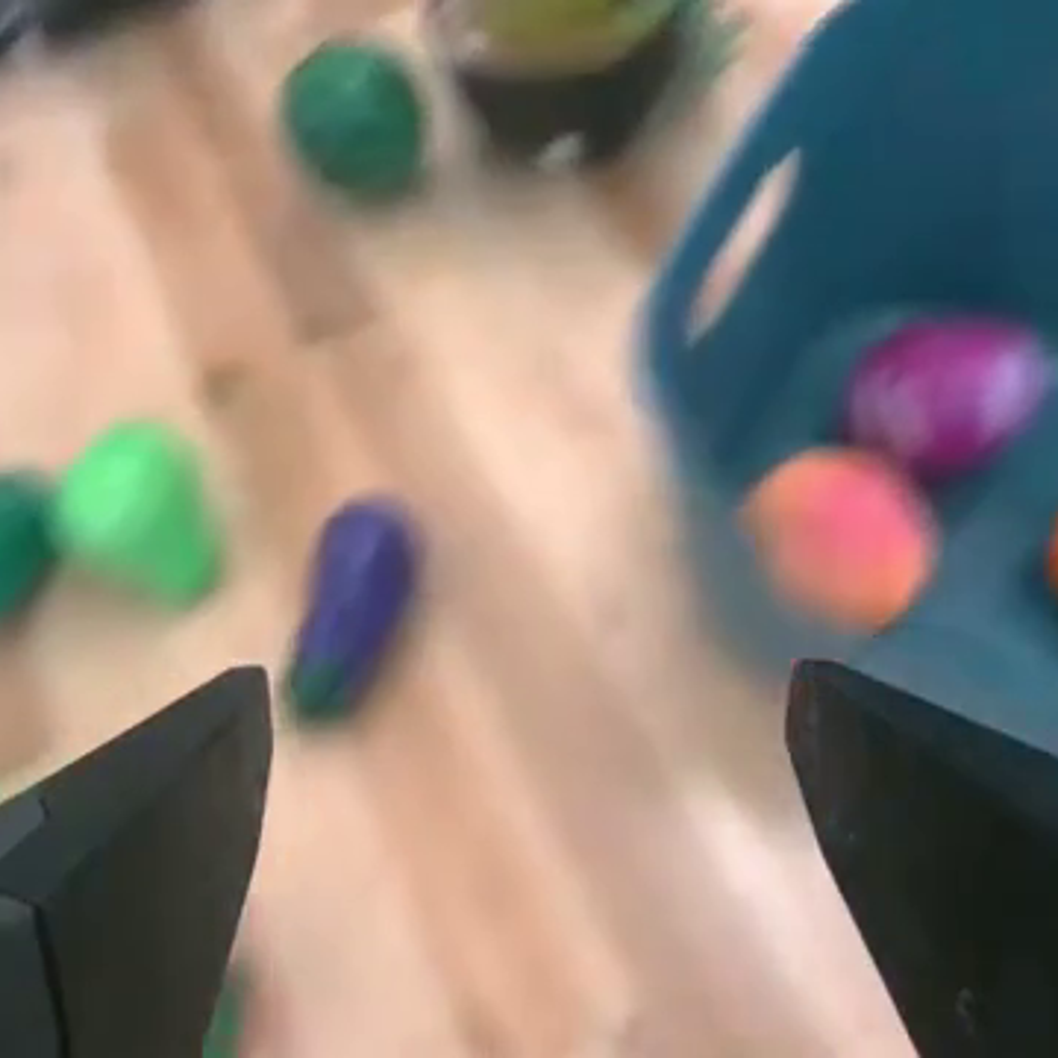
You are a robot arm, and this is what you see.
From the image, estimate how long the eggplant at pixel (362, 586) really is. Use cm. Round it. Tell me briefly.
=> 7cm or so.
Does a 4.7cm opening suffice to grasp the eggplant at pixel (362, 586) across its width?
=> yes
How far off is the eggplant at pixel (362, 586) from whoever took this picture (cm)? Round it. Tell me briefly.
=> The eggplant at pixel (362, 586) sits about 29cm away.
